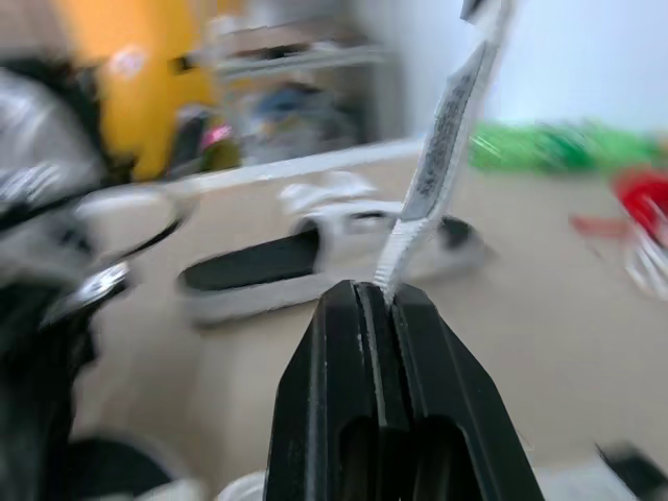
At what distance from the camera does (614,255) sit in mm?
360

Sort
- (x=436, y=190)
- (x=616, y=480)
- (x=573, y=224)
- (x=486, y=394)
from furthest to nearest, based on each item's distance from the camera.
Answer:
(x=573, y=224) > (x=616, y=480) > (x=436, y=190) > (x=486, y=394)

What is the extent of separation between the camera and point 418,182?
0.089 m

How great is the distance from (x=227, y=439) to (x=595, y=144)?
21.09 inches

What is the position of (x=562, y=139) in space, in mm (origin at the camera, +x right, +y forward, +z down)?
(293, 524, -147)

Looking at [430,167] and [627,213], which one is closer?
[430,167]

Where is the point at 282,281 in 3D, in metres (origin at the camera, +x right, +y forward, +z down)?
(-0.041, 0.314, 0.022)

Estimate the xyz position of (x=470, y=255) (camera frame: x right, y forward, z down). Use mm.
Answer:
(115, 349, 2)

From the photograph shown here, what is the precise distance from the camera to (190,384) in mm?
250

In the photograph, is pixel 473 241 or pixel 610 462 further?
pixel 473 241

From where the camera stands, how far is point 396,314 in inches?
2.89

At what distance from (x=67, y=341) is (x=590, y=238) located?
427 millimetres

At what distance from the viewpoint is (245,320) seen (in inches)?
12.23

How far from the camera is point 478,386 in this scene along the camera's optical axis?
6.3 centimetres

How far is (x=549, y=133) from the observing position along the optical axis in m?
0.540

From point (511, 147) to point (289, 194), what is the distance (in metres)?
0.311

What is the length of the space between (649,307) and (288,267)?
0.265 m

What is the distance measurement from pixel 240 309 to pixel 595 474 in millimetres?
236

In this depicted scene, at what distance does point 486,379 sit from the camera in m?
0.065

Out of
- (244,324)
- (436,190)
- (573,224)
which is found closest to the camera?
(436,190)

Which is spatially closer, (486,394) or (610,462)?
(486,394)

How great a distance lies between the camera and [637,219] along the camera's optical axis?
0.387 metres

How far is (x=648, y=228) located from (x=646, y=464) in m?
0.261
